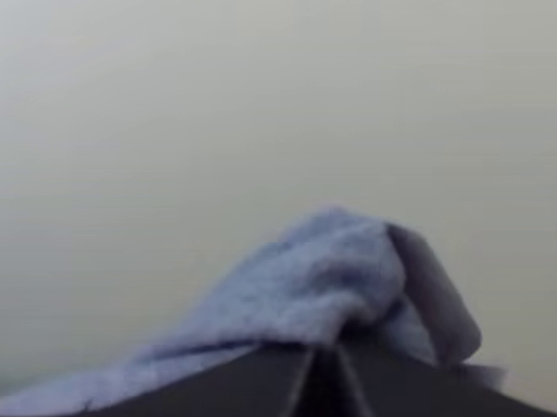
Q: What's the depth to the shirt located at [305, 279]?
A: 10.9 centimeters
Q: What's the extra depth of point [223, 24] beyond point [376, 262]?
A: 40.1 centimeters
Q: What's the camera's distance to point [122, 310]?
A: 63.6 centimeters
Q: Work out how far point [20, 10] is from the camera's viewpoint.
A: 50.4 centimeters
Q: Am I right that point [390, 36] is closer to the camera than point [217, 241], or not?
A: yes
